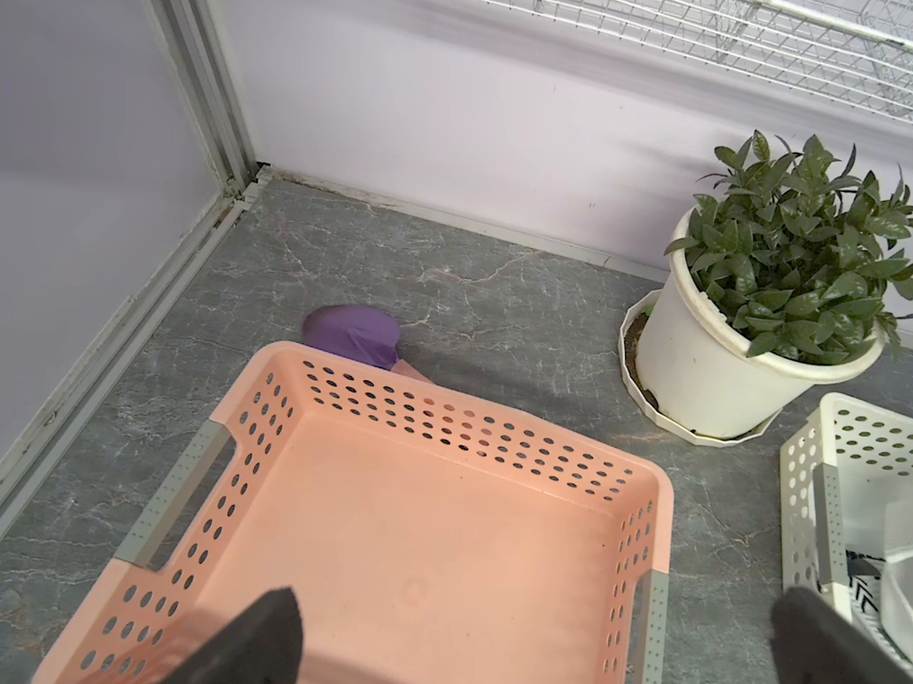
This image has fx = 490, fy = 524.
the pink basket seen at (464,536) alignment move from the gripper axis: 5cm left / 20cm down
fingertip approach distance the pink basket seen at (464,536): 20cm
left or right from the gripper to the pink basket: Left
